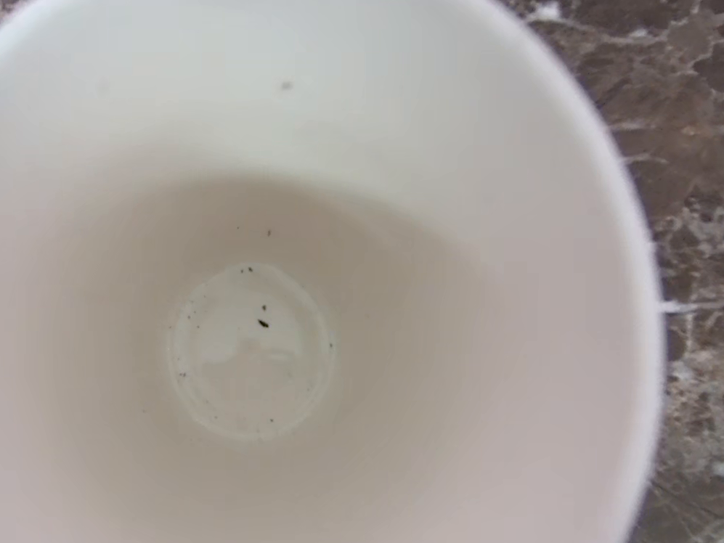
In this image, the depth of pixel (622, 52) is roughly 200 mm.
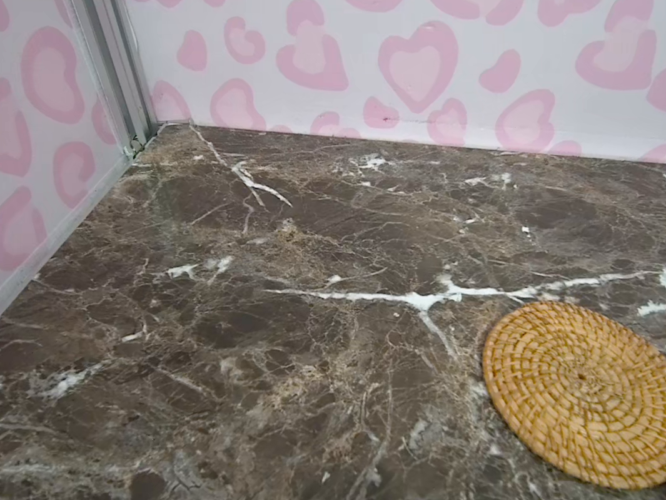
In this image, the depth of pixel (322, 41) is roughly 413 mm.
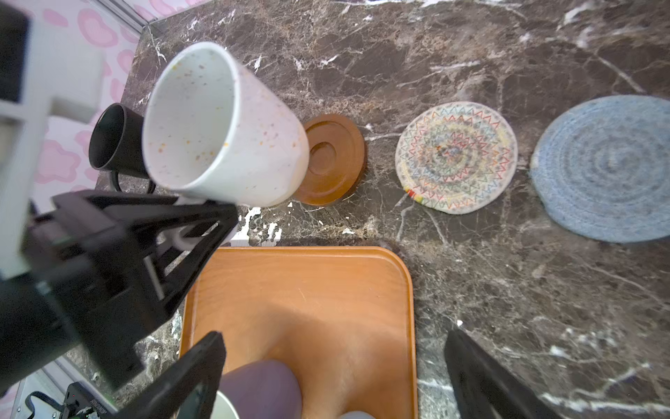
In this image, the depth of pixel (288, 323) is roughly 272 mm.
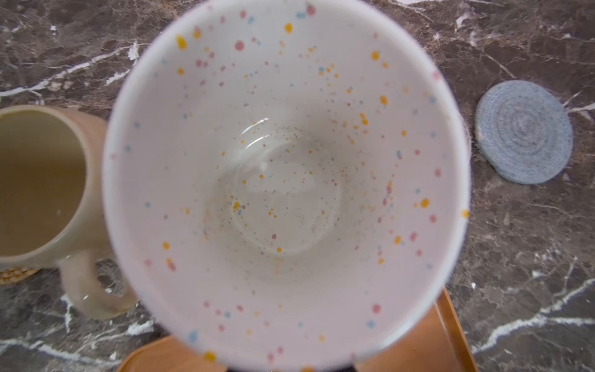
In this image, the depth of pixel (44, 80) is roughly 228 mm.
